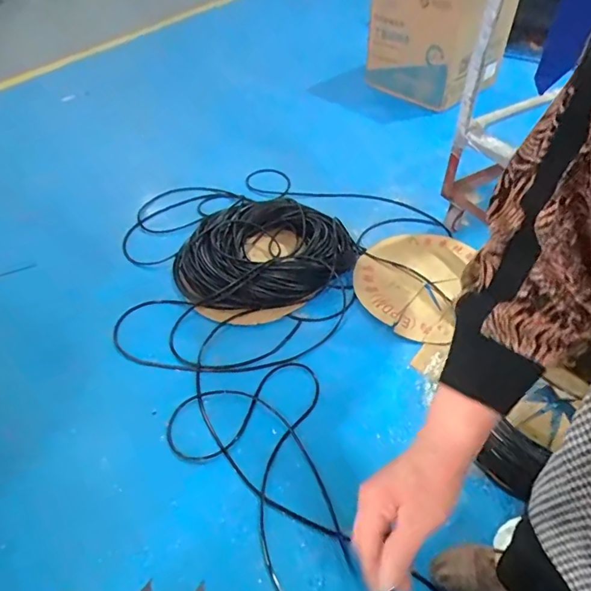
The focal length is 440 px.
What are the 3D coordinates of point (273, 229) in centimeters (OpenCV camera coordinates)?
(-7.8, -23.4, 156.7)

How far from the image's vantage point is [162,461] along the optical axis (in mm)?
1076

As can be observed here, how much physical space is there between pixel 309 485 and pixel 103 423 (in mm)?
562

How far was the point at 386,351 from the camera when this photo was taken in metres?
1.266

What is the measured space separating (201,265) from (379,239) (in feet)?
2.037

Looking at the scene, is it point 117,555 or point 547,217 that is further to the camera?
point 117,555

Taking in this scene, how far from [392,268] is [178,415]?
80.0 cm

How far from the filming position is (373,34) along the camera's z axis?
220.6cm

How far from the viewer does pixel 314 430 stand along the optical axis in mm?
1117

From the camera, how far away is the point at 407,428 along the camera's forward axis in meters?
1.103

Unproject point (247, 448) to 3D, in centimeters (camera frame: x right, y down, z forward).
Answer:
(-11.7, 37.5, 108.1)

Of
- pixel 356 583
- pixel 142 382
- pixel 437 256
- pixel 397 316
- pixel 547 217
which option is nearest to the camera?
pixel 547 217

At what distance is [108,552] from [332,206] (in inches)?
49.82

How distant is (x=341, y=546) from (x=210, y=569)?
10.71 inches

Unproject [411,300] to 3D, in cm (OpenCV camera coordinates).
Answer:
(35.9, 1.6, 135.9)

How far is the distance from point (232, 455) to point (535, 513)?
2.233 feet

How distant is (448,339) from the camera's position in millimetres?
1274

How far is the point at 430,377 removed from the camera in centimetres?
118.8

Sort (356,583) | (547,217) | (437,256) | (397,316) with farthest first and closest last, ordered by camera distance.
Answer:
(437,256), (397,316), (356,583), (547,217)

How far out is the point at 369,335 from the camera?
129.9cm

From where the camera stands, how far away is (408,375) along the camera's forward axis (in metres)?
1.213

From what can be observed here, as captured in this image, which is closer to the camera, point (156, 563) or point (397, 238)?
point (156, 563)

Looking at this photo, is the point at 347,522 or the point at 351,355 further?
the point at 351,355
